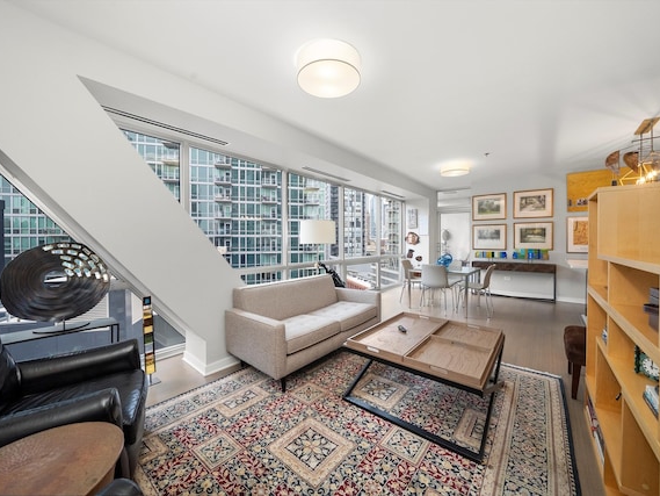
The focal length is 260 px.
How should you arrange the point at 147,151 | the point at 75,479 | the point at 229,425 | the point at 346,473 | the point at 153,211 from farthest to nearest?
1. the point at 147,151
2. the point at 153,211
3. the point at 229,425
4. the point at 346,473
5. the point at 75,479

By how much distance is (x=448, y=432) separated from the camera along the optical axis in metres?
1.76

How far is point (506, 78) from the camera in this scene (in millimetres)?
2246

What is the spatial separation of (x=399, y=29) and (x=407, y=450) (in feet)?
8.91

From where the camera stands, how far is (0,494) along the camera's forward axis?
85 cm

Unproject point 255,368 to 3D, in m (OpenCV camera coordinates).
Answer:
(-0.73, 1.19, 2.64)

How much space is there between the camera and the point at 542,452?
1.58 meters

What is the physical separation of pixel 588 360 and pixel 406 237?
5809 millimetres

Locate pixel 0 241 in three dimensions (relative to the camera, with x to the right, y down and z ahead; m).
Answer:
(-2.65, -0.06, 2.22)

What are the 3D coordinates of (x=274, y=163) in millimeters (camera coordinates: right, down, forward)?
(-789, -1216, 3824)

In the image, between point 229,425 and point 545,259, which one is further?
point 545,259

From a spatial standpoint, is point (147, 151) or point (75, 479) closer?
point (75, 479)

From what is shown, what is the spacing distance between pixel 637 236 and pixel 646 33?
1608 millimetres

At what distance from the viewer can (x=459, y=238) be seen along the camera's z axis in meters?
7.21

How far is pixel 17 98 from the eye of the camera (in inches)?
67.3

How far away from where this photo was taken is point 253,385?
2.42m

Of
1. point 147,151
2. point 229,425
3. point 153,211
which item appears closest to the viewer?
point 229,425

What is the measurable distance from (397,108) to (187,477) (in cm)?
343

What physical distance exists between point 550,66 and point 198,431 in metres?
3.83

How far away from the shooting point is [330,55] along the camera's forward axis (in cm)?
177

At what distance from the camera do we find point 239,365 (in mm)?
2792

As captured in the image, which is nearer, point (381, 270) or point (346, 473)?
point (346, 473)

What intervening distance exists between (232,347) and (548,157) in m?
5.57
